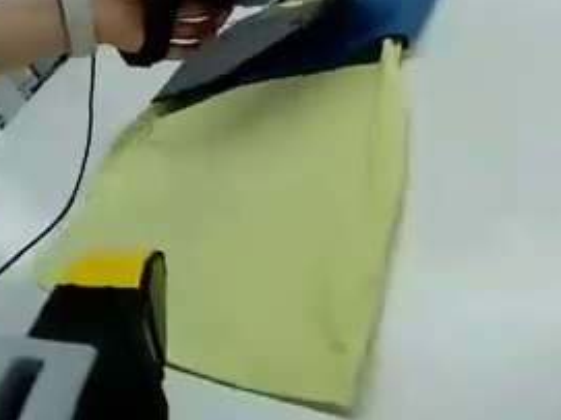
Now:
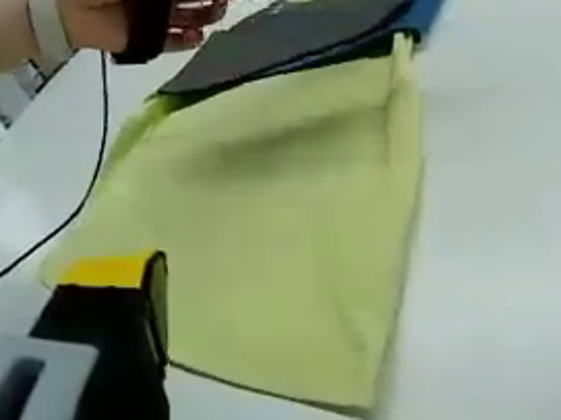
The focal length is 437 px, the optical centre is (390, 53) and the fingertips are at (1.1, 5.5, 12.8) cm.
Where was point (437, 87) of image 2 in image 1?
[425, 92]
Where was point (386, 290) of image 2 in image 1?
[368, 293]
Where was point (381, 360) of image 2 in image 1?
[362, 361]
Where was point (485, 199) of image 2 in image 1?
[467, 205]
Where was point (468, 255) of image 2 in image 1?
[450, 260]
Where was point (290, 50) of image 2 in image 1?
[283, 55]
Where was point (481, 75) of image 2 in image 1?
[467, 81]
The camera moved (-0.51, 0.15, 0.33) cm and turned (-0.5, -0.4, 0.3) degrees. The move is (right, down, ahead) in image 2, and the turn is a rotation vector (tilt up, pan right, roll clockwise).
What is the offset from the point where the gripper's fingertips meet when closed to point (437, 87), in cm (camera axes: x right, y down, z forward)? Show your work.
Same point in image 1: (425, 92)
Lens distortion: small
Corrected for the turn = (425, 92) rotated by (0.5, 0.4, -0.3) degrees = (428, 88)
Parallax in x = 428 - 437 = -9 px, too small to triangulate
Depth: about 26.0 cm
Right of the camera = (x - centre x) * depth / focal length = (437 - 390) * 26.0 / 437 = 2.8 cm
Down from the camera = (y - centre y) * depth / focal length = (87 - 53) * 26.0 / 437 = 2.0 cm
From the fingertips = (right, down, depth) - fingertips = (2.8, 2.0, 26.0) - (1.1, 5.5, 12.8) = (1.7, -3.5, 13.2) cm
If I closed now, would that point be between the fingertips? no
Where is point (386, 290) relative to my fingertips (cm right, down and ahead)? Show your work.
Same point in image 1: (368, 293)
Lens distortion: too large to triangulate
Depth: about 15.2 cm
Right of the camera: about -0.2 cm
Down from the camera: about 9.2 cm
From the fingertips = (right, down, depth) - fingertips = (-0.2, 9.2, 15.2) - (1.1, 5.5, 12.8) = (-1.3, 3.7, 2.4) cm
If I closed now, would that point be between the fingertips? no
